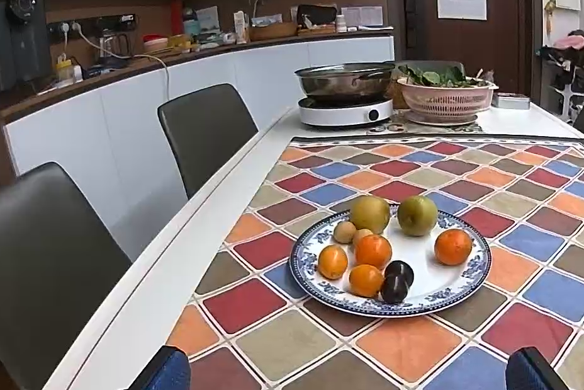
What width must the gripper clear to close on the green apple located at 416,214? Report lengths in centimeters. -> About 4.8 centimeters
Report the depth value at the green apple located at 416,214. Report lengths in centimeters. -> About 44.9 centimeters
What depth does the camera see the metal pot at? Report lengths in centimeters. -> About 88.6 centimeters
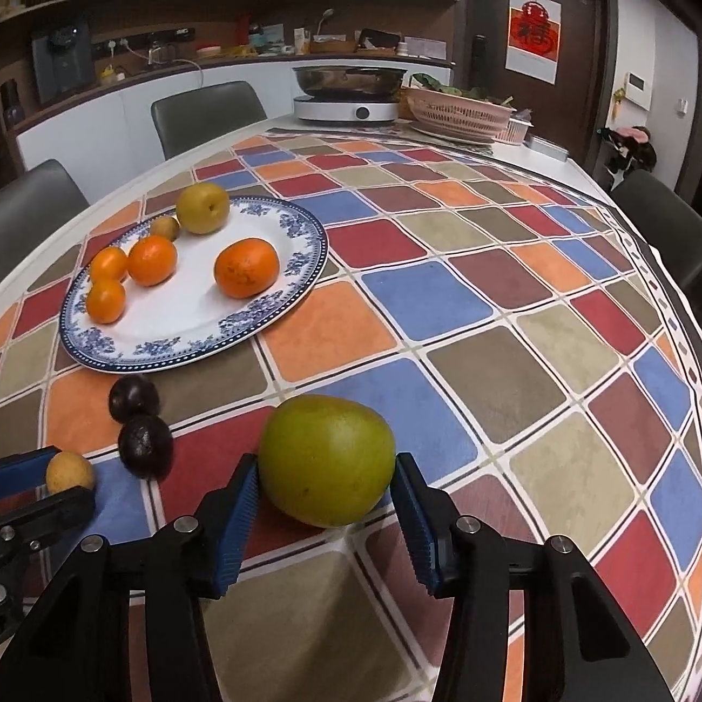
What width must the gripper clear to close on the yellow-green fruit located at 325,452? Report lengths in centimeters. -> About 4.5 centimeters
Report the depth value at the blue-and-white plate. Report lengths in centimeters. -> About 19.7 centimeters
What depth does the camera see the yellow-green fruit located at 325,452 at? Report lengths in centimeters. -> About 9.7 centimeters
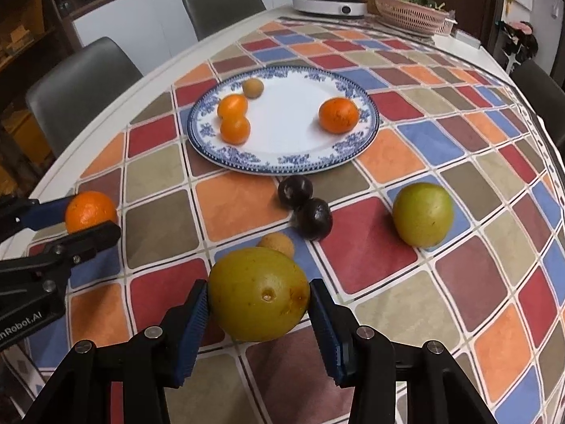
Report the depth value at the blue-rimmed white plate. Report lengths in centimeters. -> About 24.3 centimeters
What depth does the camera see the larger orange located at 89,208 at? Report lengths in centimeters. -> About 13.2 centimeters
